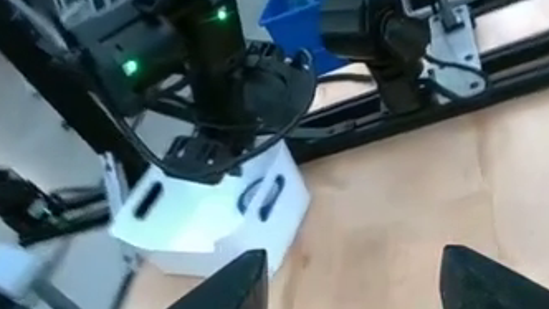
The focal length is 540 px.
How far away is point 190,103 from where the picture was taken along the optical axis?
47.7 cm

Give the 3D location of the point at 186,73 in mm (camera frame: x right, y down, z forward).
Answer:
(-73, -67, 453)

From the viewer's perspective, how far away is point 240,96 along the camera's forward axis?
1.519 ft

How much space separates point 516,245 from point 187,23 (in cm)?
31.2

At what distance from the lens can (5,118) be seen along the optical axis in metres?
3.659

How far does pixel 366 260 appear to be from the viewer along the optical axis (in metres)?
0.490

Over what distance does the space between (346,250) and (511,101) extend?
23.3 centimetres

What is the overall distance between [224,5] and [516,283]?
0.366 m

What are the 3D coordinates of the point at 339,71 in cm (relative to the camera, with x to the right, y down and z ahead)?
(9.4, -11.7, 76.9)

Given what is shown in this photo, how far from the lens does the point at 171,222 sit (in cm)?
63.6

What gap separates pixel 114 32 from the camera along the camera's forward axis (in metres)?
0.391

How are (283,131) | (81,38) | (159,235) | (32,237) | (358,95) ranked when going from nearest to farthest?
(81,38), (283,131), (159,235), (358,95), (32,237)

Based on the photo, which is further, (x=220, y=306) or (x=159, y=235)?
(x=159, y=235)

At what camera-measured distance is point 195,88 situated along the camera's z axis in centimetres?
45.5

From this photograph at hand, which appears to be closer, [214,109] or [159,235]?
[214,109]

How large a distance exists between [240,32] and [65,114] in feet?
1.024

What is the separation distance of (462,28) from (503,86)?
0.130 meters

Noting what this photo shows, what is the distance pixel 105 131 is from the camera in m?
0.677

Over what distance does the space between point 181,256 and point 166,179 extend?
0.414 feet

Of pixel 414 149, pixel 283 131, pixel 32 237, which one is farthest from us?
pixel 32 237

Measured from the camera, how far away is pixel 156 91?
1.369ft

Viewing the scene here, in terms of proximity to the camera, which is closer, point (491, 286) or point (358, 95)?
point (491, 286)

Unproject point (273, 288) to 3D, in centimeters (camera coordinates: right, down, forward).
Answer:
(0.0, 13.2, 52.4)
